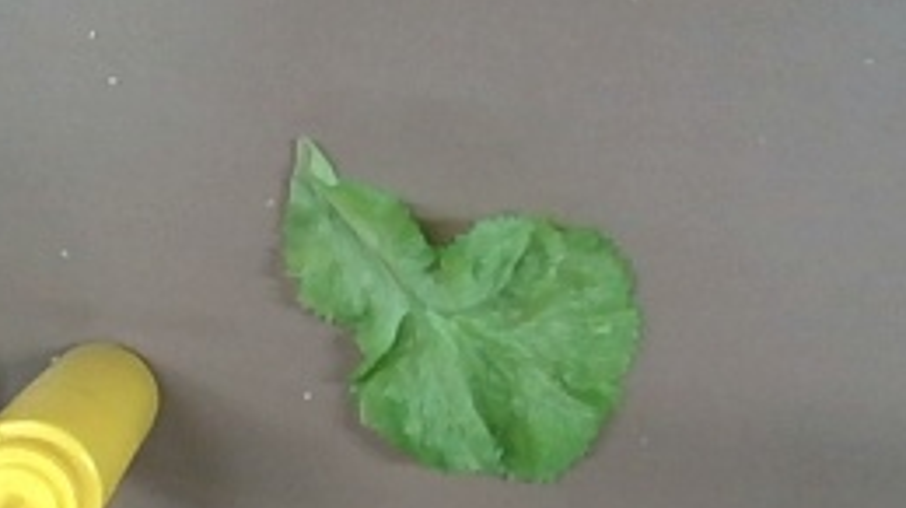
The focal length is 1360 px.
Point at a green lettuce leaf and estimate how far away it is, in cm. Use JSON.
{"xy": [494, 331], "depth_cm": 56.2}
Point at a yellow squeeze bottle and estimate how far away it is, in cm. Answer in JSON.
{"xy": [36, 471], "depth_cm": 41.1}
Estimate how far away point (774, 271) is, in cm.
57.3
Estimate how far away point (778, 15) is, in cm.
56.0
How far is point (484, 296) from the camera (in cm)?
55.8
